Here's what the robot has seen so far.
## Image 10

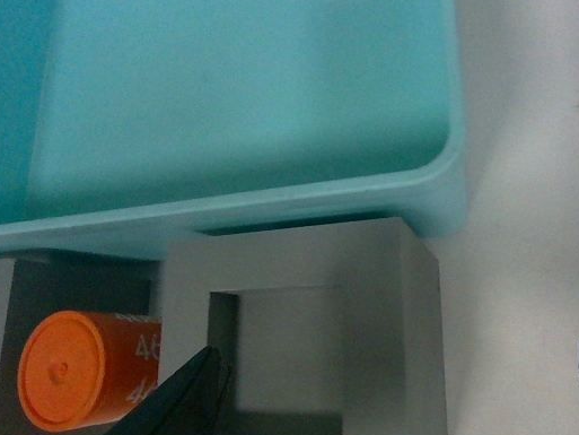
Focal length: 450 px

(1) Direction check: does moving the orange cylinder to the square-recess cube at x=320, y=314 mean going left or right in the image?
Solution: Right
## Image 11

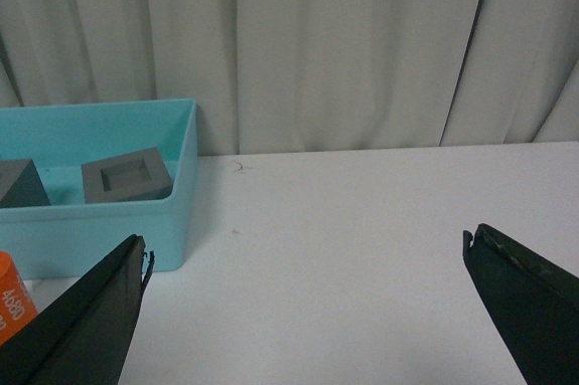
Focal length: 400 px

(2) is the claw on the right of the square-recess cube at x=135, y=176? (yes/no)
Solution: Yes
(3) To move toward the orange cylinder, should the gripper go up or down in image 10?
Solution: Down
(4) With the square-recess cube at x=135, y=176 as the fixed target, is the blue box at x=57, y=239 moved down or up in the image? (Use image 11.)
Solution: Up
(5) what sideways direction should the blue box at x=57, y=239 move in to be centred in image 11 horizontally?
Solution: Right
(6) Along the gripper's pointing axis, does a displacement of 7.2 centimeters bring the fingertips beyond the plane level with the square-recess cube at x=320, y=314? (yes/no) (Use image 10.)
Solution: Yes
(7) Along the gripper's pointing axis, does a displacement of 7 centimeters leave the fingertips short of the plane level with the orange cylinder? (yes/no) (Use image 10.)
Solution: No
